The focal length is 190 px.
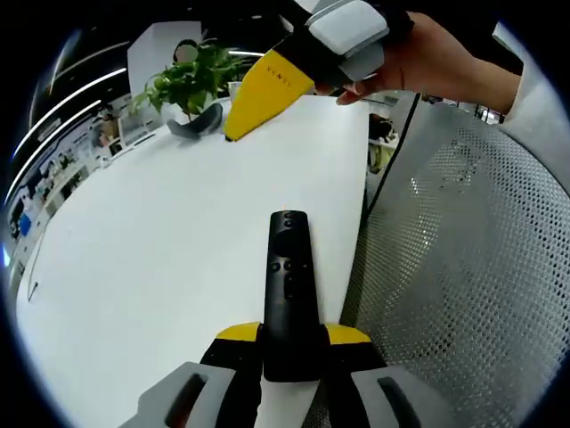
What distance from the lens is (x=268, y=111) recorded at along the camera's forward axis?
2.81 inches

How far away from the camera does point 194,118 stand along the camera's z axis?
46.2 centimetres

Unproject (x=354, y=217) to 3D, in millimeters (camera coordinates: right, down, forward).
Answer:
(66, -12, 199)

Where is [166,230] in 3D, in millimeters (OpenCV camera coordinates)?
(-161, 2, 196)

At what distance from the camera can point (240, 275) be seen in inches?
6.13

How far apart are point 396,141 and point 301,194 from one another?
37.37 inches

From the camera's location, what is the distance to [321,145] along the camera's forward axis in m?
0.354

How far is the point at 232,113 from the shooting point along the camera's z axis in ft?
0.238

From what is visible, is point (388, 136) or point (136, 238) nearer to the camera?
point (136, 238)

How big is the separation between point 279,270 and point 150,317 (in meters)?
0.132

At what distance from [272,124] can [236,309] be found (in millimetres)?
502

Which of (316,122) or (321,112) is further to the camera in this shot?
(321,112)

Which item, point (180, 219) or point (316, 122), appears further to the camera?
point (316, 122)

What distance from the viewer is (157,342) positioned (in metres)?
0.105

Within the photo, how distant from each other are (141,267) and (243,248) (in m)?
0.127

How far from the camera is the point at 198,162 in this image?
32.4 cm

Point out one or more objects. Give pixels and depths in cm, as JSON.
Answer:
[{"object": "white table", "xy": [160, 241], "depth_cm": 18.3}, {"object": "potted plant", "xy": [190, 85], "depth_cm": 36.5}, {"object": "black remote control", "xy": [289, 276], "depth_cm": 12.8}]

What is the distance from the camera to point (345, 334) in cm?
8.7
